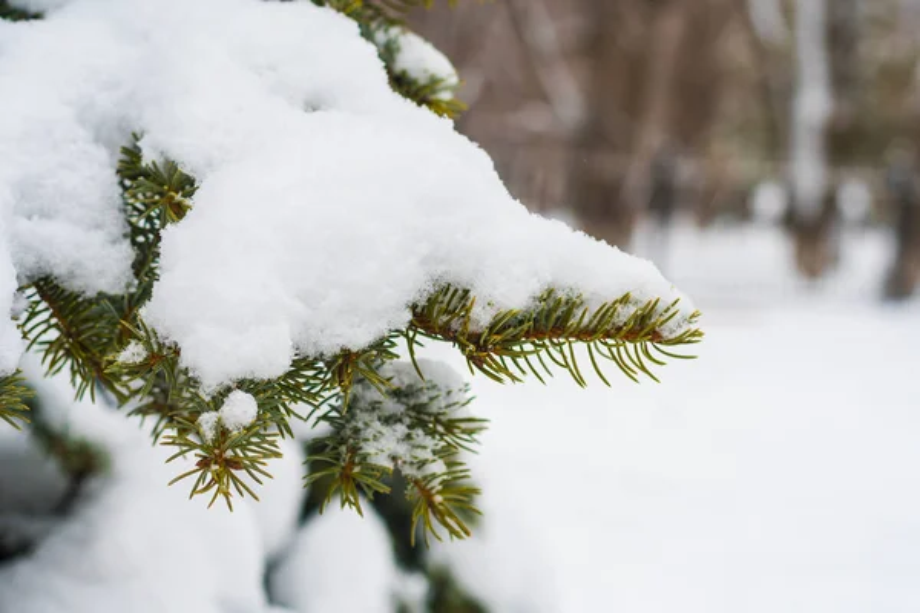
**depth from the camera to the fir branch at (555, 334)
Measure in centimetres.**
45.7 cm

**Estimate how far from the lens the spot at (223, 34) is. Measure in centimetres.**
53.0 cm

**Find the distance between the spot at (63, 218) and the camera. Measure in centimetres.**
49.8 cm

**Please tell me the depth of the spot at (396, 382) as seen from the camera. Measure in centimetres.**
53.4 cm

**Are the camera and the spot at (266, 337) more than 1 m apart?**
no

